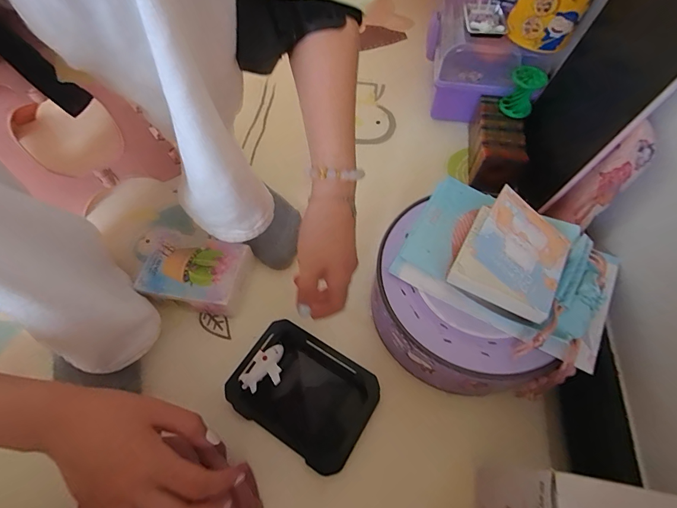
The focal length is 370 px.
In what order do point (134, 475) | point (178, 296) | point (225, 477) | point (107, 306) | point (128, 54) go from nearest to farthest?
1. point (128, 54)
2. point (134, 475)
3. point (225, 477)
4. point (107, 306)
5. point (178, 296)

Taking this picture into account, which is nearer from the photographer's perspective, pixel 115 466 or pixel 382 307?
pixel 115 466

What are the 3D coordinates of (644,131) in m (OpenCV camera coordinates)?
(0.274, -0.110, 0.328)

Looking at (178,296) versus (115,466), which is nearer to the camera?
(115,466)

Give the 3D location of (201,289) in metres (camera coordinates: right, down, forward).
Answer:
(-0.152, 0.039, 0.406)

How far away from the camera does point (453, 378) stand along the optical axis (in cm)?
33.9

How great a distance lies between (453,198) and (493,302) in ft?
0.41

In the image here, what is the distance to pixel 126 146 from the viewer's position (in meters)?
0.48

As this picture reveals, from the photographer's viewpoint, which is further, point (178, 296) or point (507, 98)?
point (507, 98)

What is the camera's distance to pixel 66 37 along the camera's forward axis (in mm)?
198

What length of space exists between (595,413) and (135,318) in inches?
17.92

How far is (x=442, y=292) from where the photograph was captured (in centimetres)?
35.3

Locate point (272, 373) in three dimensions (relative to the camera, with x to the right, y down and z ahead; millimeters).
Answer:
(-70, 125, 384)

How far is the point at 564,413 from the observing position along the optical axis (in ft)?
1.25

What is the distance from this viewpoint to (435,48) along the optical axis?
595 millimetres

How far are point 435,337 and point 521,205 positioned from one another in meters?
0.14

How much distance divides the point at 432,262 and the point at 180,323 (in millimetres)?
318

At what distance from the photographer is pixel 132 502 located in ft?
0.83

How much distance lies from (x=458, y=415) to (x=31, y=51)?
0.55 m

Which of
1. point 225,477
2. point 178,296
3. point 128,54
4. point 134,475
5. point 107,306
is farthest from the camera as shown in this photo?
point 178,296

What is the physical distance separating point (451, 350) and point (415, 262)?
0.09 m

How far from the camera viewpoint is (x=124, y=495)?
25.3 cm

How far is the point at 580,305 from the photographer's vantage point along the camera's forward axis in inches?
12.63
